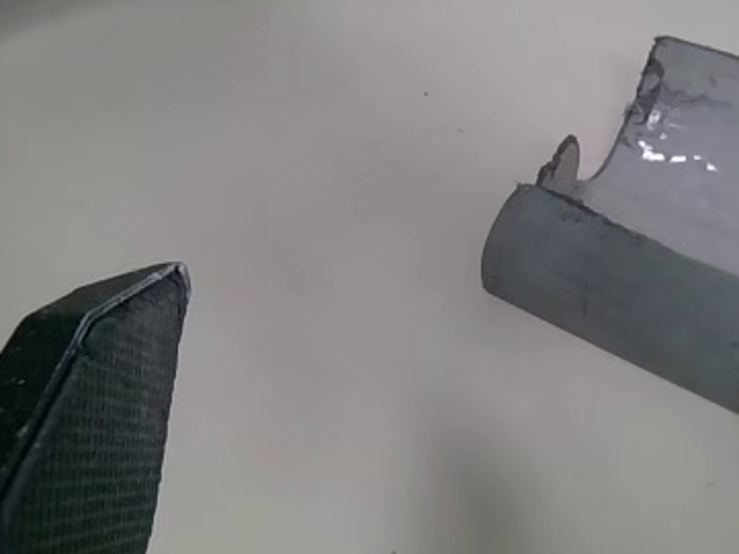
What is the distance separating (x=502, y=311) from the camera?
0.744 feet

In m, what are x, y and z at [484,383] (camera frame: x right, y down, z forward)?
(0.030, 0.027, 0.209)

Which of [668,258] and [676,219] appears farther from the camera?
[676,219]

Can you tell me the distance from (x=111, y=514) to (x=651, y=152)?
24.5 cm

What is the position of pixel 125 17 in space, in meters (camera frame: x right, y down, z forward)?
(-0.111, -0.119, 0.367)

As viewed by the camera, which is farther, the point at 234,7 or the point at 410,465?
the point at 234,7

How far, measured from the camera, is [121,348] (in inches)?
3.12

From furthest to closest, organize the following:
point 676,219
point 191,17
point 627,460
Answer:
point 191,17, point 676,219, point 627,460

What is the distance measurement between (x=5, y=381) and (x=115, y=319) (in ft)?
0.041

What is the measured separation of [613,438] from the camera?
0.640ft

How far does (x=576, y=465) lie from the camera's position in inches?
7.46

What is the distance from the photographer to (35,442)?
0.205ft

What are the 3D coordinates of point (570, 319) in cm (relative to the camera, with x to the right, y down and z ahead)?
(5.4, 1.1, 21.8)

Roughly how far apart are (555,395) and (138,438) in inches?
5.58

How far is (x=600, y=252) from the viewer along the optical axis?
0.666ft

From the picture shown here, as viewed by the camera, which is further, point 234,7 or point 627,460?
point 234,7

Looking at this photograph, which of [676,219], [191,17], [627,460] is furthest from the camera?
[191,17]

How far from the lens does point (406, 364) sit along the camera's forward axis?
213mm

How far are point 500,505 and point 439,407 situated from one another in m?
0.030

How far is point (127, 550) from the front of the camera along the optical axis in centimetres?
7.9

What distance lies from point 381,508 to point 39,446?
128 millimetres

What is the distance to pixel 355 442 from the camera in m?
0.195

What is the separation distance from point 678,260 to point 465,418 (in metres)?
0.064
